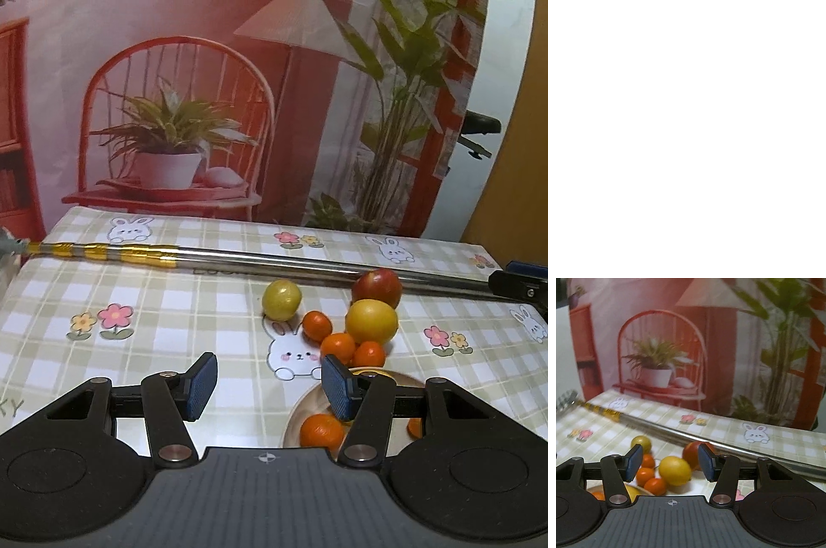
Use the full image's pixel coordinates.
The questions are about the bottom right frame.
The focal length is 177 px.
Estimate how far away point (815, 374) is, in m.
0.504
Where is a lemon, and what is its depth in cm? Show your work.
Location: (675, 470)
Edges: (663, 480), (687, 461)
Size in pixels = √((687 − 663)² + (480 − 461)²) = 31 px
Real size ≈ 5.5 cm
Distance from the camera = focal length × real size ÷ size in pixels = 177 × 5.5 ÷ 31 = 31.4 cm
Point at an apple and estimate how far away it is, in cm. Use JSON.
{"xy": [692, 453], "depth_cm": 33.5}
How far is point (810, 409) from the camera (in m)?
0.565
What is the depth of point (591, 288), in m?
0.658
